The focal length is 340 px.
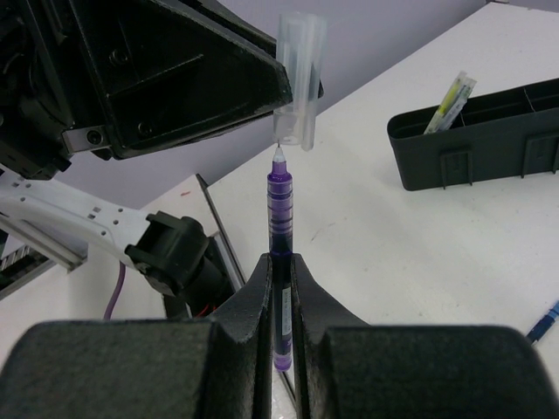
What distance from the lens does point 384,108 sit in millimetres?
625

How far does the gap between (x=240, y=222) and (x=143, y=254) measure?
0.213 m

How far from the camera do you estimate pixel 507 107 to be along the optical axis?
0.410 meters

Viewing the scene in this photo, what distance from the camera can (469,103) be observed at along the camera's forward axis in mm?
415

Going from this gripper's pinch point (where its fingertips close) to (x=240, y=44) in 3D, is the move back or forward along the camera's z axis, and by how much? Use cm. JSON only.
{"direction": "back", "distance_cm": 4.2}

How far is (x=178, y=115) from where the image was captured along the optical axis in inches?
5.26

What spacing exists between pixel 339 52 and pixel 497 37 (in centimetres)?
28.9

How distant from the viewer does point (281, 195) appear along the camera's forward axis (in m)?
0.125

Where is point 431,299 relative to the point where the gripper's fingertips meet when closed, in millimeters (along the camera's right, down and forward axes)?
(165, 77, 234)

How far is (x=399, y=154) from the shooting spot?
17.26 inches

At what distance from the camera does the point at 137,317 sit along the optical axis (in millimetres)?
536

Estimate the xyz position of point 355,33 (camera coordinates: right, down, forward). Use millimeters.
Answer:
(136, -360, 676)

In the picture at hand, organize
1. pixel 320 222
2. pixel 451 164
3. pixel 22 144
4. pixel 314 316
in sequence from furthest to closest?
pixel 320 222 → pixel 451 164 → pixel 22 144 → pixel 314 316

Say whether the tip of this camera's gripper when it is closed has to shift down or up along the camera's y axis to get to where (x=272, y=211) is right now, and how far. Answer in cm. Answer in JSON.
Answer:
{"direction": "up", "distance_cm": 1.9}

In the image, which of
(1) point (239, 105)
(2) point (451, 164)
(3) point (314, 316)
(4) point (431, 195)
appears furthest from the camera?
(4) point (431, 195)

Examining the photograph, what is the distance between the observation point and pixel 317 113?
733 mm

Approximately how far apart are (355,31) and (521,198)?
45.5 cm

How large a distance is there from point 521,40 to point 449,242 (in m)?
0.436

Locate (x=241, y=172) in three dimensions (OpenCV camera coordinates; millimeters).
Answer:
(-88, -83, 675)

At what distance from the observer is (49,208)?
1.285 ft

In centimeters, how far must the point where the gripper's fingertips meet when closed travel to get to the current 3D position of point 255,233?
41.1

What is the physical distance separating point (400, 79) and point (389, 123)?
27.2 centimetres

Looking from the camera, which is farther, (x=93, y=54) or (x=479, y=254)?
(x=479, y=254)

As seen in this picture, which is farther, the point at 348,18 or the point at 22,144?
the point at 348,18

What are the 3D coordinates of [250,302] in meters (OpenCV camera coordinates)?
(-0.010, 0.025, 0.096)

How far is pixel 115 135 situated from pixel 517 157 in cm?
44.3
